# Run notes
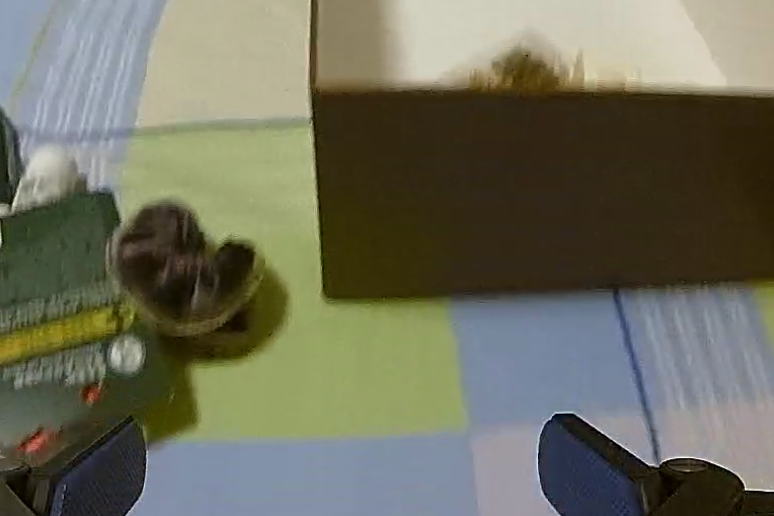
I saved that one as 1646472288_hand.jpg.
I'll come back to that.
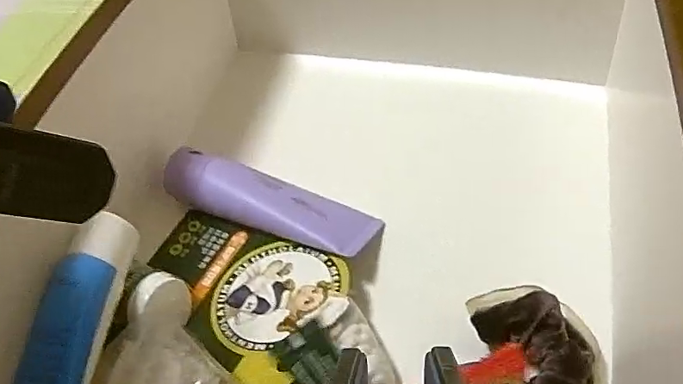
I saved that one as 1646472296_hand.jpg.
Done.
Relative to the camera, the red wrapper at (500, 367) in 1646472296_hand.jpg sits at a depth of 22.3 centimetres.
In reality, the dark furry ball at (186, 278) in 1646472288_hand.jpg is 4.1 centimetres wide.
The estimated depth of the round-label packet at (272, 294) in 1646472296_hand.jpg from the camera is 28.1 centimetres.
